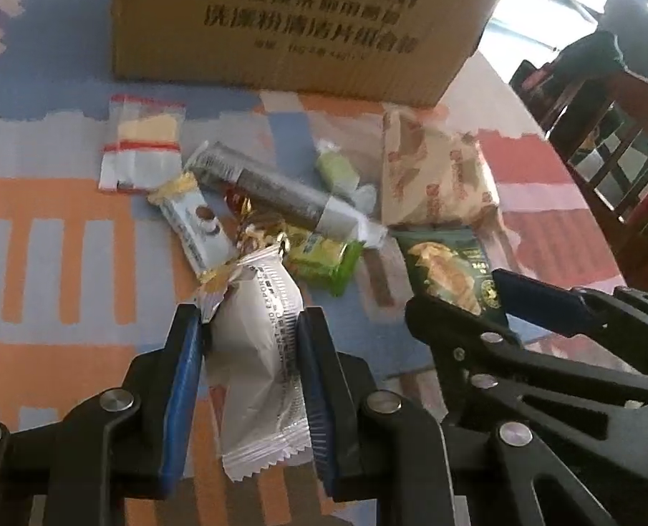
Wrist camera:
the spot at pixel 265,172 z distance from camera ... 8.1 inches
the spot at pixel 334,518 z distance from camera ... 6.1 inches
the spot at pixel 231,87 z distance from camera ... 9.9 inches
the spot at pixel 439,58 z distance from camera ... 10.3 inches
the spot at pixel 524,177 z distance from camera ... 12.0 inches
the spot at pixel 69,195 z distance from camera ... 7.2 inches
